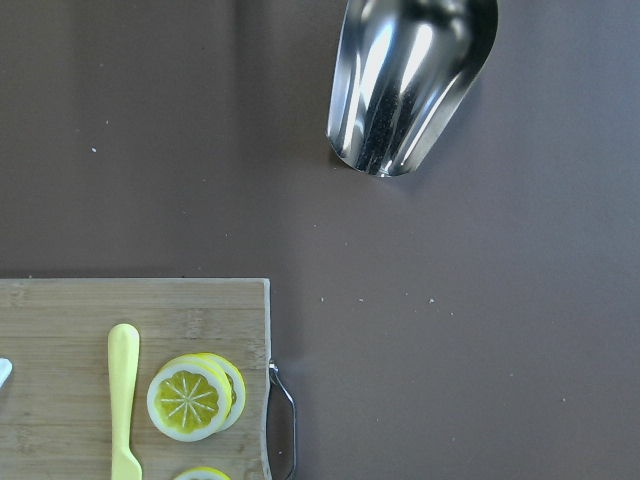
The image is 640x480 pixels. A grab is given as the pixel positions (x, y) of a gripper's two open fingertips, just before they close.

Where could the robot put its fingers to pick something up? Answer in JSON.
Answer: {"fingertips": [[150, 357], [245, 433]]}

